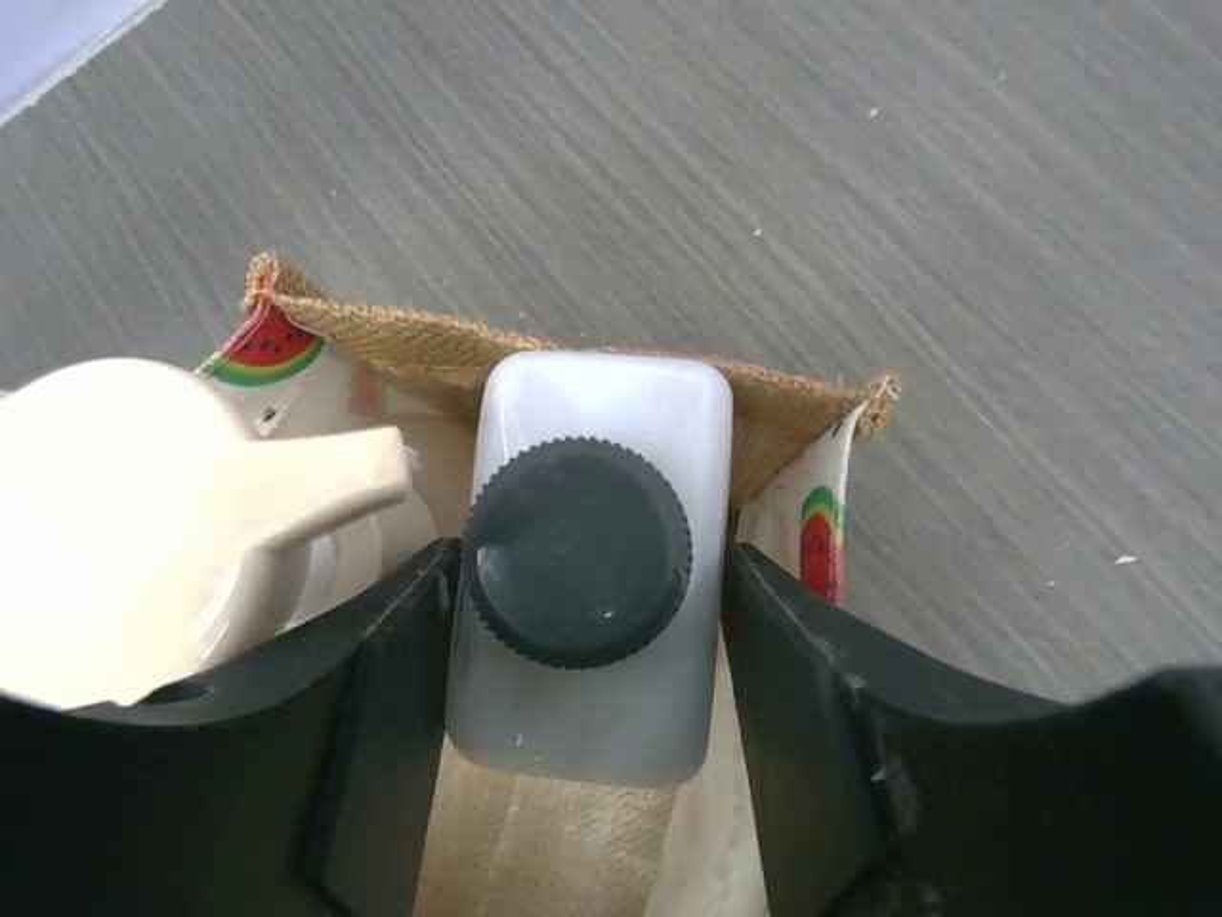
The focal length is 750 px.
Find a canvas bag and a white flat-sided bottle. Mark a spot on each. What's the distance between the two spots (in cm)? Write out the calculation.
Canvas bag: pixel (520, 845), depth ≈ 27.5 cm
White flat-sided bottle: pixel (583, 650), depth ≈ 11.1 cm
Difference across the image ≈ 11.5 cm
Depth difference = 27.5 - 11.1 = 16.4 cm
Total distance = sqrt(difference across the image^2 + depth difference^2) = sqrt(11.5^2 + 16.4^2) = 20.0 cm
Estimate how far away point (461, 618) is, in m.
0.132
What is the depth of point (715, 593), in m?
0.128
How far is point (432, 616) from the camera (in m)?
0.124
